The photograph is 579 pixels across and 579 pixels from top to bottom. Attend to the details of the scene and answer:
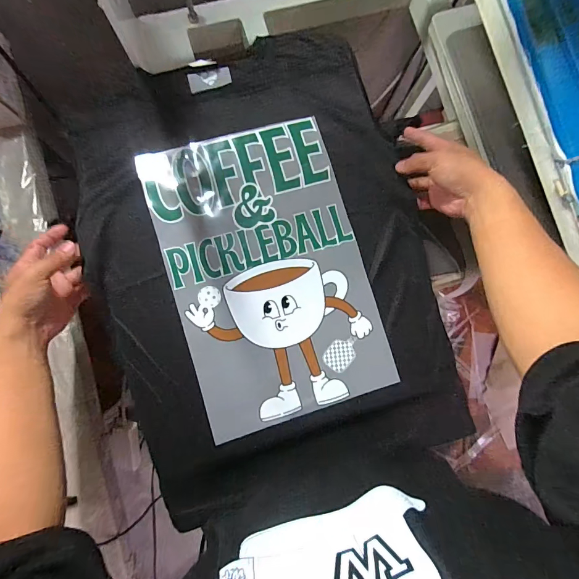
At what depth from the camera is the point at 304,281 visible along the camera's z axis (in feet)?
1.520

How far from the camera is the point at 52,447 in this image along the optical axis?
35.0cm

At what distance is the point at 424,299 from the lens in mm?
474

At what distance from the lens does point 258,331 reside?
45.2 cm

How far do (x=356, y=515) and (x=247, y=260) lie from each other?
303 mm

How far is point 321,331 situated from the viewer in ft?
1.503

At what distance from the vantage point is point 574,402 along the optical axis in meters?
0.257

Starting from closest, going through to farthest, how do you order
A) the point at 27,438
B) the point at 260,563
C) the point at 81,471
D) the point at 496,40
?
the point at 260,563
the point at 27,438
the point at 496,40
the point at 81,471

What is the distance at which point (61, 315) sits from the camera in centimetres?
43.1

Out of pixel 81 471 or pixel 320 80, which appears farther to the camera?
pixel 81 471

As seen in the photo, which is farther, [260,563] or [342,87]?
[342,87]

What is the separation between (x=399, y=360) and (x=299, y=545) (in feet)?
0.838

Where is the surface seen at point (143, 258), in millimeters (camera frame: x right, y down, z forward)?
(-187, -40, 452)

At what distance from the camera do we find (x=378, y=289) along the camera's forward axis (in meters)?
0.467

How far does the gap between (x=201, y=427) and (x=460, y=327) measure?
1.339ft

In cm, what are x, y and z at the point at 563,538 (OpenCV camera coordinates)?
(15.2, 13.8, 19.5)

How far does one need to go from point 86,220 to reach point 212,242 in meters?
0.162

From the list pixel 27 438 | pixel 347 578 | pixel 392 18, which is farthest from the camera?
pixel 392 18

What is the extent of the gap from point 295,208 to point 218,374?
239 millimetres

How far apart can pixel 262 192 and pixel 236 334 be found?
0.625 feet

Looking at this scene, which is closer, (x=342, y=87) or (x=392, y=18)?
(x=342, y=87)

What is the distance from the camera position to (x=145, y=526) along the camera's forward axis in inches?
30.45

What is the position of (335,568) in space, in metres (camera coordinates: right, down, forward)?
(0.031, 0.189, 0.239)
